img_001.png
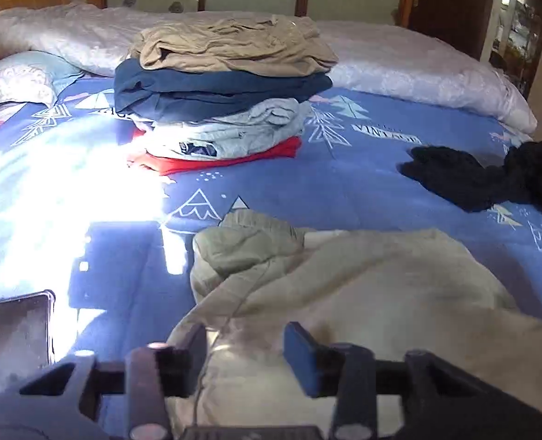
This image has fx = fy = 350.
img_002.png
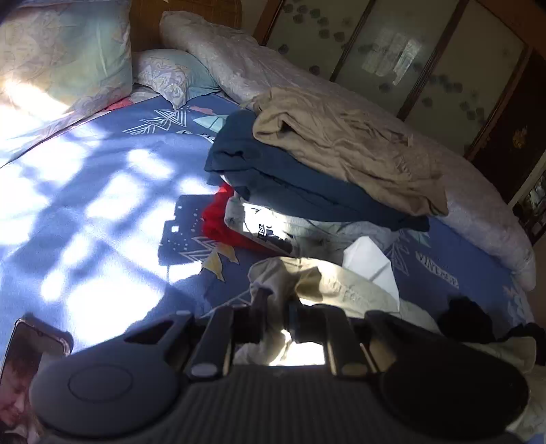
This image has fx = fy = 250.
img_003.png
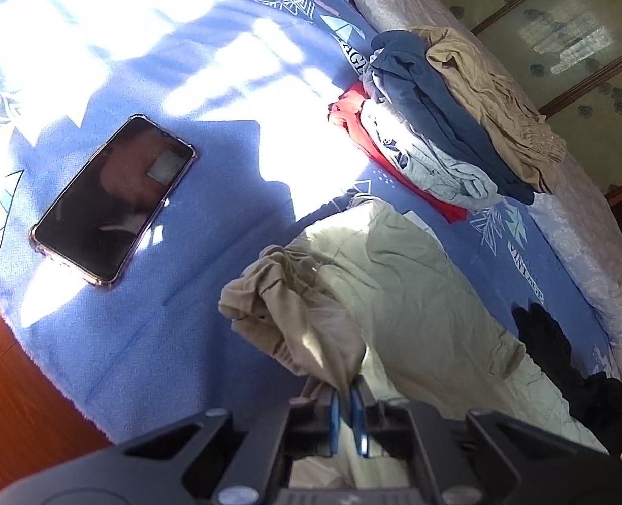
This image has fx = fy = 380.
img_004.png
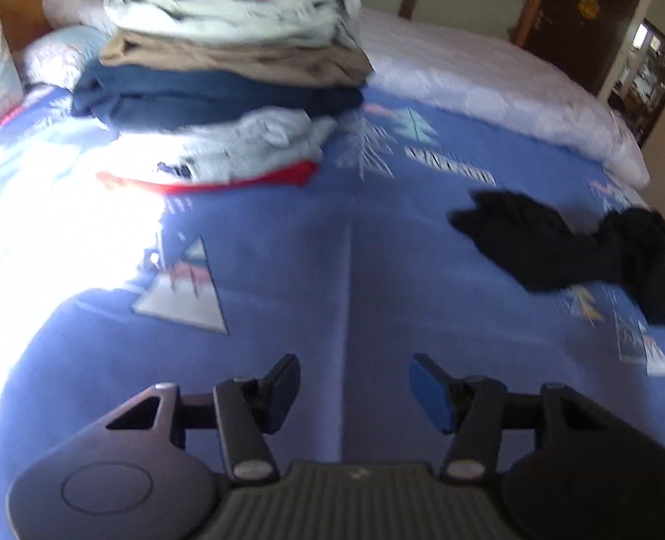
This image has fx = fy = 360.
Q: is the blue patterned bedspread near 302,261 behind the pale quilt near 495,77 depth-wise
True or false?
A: False
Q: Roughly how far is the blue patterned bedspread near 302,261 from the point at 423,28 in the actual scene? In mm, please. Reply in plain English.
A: I'd say 1214 millimeters.
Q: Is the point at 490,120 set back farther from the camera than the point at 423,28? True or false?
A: False
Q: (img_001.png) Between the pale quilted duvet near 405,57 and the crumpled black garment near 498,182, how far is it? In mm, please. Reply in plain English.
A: I get 710 millimeters.
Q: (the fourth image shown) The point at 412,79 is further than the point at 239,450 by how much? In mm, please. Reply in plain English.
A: About 628 millimeters.
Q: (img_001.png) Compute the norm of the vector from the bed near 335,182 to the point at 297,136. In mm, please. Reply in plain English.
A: approx 103 millimeters
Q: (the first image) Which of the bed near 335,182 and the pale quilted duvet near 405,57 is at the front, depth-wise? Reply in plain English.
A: That would be the bed.
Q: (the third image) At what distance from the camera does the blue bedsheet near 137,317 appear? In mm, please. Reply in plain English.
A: 240 millimeters, roughly.
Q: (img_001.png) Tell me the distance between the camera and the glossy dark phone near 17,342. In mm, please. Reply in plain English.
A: I'd say 235 millimeters.
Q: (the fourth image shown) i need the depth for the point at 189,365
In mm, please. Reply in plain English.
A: Looks like 251 millimeters.
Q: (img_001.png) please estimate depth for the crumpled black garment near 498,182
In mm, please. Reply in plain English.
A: Depth: 525 millimeters.
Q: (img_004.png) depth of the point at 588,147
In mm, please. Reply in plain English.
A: It's 728 millimeters away.
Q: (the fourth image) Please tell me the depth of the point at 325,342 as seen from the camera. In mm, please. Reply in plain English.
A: I'd say 287 millimeters.
